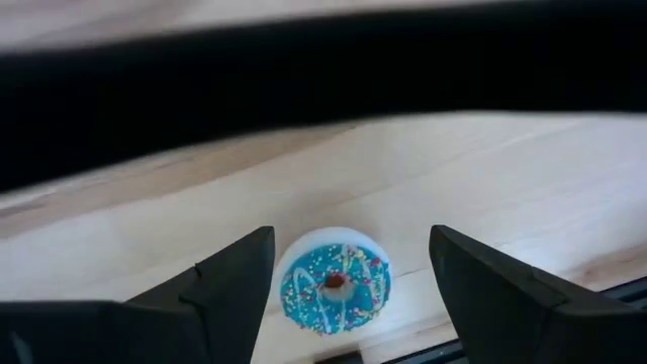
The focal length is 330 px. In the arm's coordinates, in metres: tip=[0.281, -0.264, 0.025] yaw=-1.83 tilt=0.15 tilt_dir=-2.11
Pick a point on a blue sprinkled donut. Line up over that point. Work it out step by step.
Blue sprinkled donut: pixel (336, 288)
Where the gripper would land: (342, 210)
Gap right in the picture ≈ -0.005 m
Gap up in the picture ≈ -0.026 m
Picture right, in the arm's axes = (cos(yaw), sin(yaw)) = (cos(-1.83), sin(-1.83)) = (-0.256, -0.967)
Picture up, in the arm's axes = (-sin(yaw), cos(yaw)) = (0.967, -0.256)
Move = gap right * picture right + gap up * picture up = -0.005 * (-0.256, -0.967) + (-0.026) * (0.967, -0.256) = (-0.024, 0.011) m
Target = tip + move = (0.281, -0.264) + (-0.024, 0.011) = (0.257, -0.253) m
Distance to move = sqrt((-0.024)^2 + 0.011^2) = 0.026 m
Lined up before the move (within 0.02 m)? 0.026 >= 0.02, so no
